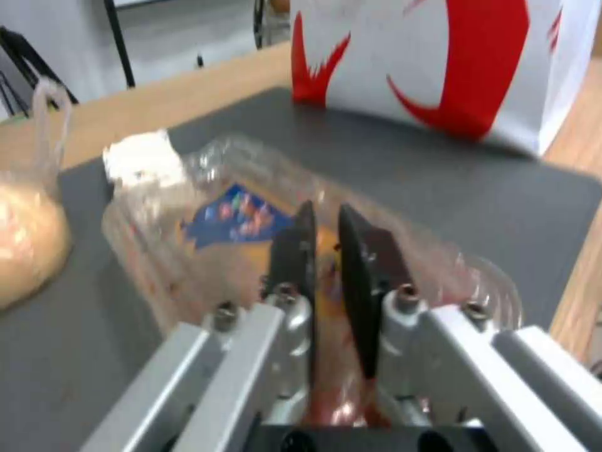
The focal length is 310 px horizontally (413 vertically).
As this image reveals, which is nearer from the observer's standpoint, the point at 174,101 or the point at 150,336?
the point at 150,336

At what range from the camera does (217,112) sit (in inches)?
16.29

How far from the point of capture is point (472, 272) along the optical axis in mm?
174

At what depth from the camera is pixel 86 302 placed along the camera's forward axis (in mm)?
186

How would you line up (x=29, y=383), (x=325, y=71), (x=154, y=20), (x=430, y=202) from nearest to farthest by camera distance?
(x=29, y=383) → (x=430, y=202) → (x=325, y=71) → (x=154, y=20)

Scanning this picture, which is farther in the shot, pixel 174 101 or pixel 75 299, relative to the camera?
pixel 174 101

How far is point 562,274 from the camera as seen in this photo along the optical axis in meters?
0.172

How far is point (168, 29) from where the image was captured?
2.517 m

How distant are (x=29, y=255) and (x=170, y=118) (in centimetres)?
26.7

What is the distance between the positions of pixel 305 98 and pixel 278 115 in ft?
0.139

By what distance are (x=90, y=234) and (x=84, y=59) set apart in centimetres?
257.4

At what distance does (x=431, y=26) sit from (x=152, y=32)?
276.5 centimetres

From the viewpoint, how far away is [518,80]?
231mm

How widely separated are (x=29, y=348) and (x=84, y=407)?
0.055m

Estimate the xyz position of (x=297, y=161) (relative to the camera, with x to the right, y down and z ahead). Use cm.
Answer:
(-0.2, -4.7, 29.1)

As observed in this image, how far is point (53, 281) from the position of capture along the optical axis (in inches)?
7.93

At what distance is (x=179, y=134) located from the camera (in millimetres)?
369

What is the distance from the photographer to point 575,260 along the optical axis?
0.178 metres

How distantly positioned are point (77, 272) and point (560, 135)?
417mm

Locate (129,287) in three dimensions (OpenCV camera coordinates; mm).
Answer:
(-108, 29, 191)

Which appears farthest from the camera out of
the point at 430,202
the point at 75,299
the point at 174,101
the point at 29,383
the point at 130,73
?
the point at 130,73

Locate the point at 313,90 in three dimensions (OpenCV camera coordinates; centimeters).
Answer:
(1.6, -12.8, 37.9)

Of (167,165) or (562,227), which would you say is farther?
(167,165)
